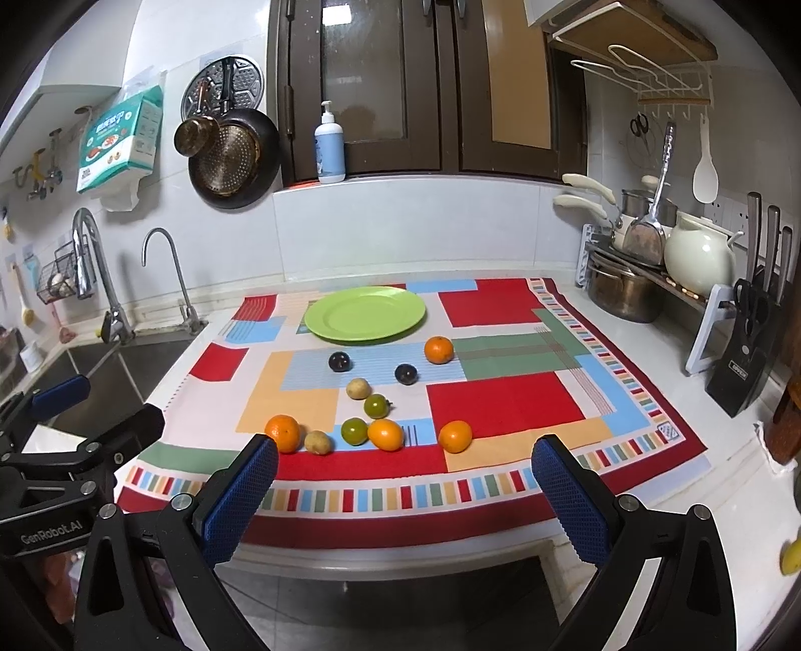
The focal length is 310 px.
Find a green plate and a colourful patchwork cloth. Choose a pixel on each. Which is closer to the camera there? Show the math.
Green plate: at (360, 313), depth ≈ 57.2 cm
Colourful patchwork cloth: at (532, 369), depth ≈ 41.3 cm
Depths: 41.3 < 57.2
Answer: colourful patchwork cloth
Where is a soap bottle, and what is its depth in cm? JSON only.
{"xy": [329, 141], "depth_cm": 51.1}
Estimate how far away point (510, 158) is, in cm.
60.5
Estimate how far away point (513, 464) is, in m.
0.280
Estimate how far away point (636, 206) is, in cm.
45.9
